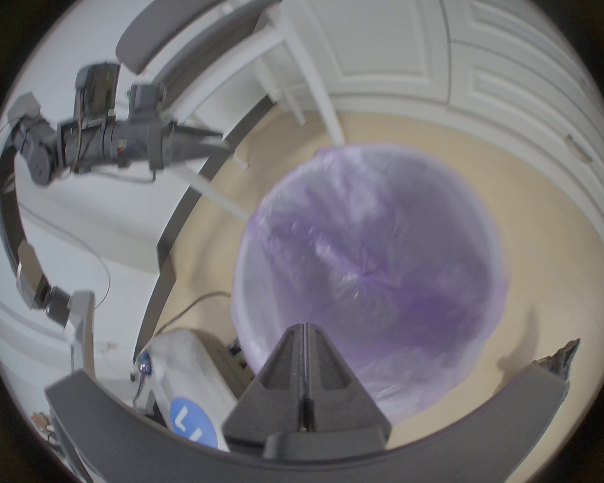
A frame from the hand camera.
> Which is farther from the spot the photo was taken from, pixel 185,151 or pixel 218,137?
Pixel 218,137
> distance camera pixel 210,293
About 52.4 cm
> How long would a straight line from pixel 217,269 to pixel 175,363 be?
About 41.1 cm
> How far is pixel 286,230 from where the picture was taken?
About 19.4 cm
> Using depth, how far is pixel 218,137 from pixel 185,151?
About 12.1 cm
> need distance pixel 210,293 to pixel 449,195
About 65.4 cm
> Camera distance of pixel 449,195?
About 9.7 cm
